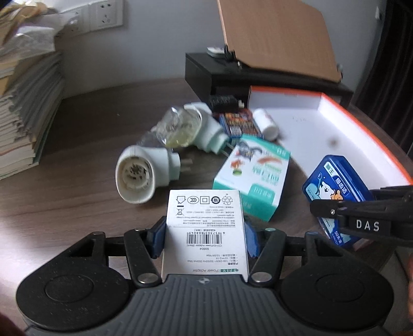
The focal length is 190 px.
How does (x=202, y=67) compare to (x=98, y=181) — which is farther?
(x=202, y=67)

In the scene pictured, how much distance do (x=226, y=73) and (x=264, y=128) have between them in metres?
0.125

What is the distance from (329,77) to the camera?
16.18 inches

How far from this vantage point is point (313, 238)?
0.086 m

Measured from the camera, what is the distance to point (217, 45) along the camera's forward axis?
454 mm

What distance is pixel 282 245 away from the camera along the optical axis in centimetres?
8.4

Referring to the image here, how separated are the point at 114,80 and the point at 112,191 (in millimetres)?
377

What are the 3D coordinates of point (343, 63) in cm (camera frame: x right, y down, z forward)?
(64.1, -52.5, 61.1)

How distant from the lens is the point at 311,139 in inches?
12.86

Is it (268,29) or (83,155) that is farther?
(268,29)

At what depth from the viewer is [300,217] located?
0.682 feet

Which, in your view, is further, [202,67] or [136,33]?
[136,33]

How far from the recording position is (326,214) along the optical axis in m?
0.154

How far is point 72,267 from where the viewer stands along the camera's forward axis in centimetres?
5.7

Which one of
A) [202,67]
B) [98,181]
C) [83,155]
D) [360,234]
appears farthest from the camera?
[202,67]

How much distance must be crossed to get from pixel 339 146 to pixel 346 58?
26.54 inches

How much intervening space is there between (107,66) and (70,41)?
0.137 metres

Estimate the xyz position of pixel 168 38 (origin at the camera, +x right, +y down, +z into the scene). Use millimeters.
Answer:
(-96, -358, 401)

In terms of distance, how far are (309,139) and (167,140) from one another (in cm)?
26.6

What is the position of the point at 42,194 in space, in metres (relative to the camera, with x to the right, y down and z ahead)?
(-0.223, 0.024, 0.193)

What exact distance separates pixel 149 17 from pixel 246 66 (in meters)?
0.281

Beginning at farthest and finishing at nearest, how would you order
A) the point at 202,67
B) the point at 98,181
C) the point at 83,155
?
1. the point at 202,67
2. the point at 83,155
3. the point at 98,181

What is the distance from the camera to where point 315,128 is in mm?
356
